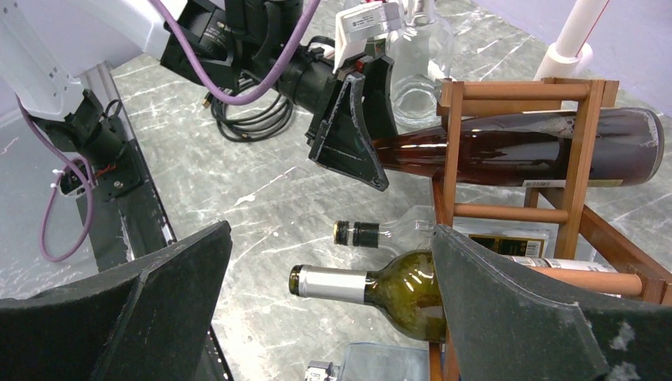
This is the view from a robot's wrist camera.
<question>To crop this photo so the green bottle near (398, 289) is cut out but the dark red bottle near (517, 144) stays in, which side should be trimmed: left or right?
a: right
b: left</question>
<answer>b</answer>
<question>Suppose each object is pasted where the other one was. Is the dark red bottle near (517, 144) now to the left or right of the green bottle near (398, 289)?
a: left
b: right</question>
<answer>a</answer>
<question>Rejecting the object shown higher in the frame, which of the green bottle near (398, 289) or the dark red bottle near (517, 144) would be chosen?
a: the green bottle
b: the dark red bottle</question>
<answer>a</answer>
